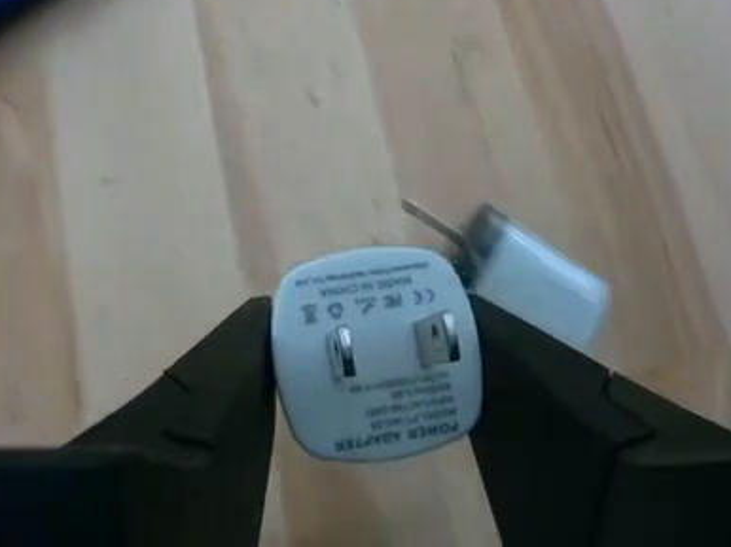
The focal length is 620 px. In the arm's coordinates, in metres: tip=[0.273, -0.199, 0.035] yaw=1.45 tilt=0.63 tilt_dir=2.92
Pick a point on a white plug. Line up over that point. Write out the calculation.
White plug: at (375, 335)
Spot straight below the gripper: (372, 319)
Error right in the picture ≈ -0.003 m
Error up in the picture ≈ -0.004 m
Picture right, in the arm's axes = (cos(yaw), sin(yaw)) = (cos(1.45), sin(1.45)) = (0.121, 0.993)
Picture up, in the arm's axes = (-sin(yaw), cos(yaw)) = (-0.993, 0.121)
Move = error right × picture right + error up × picture up = -0.003 × (0.121, 0.993) + (-0.004) × (-0.993, 0.121) = (0.004, -0.003) m
New position = tip + move = (0.273, -0.199) + (0.004, -0.003) = (0.277, -0.202) m
Distance to move = √(0.004² + (-0.003)²) = 0.005 m
Lined up before the move (within 0.02 m)? 0.005 < 0.02, so yes
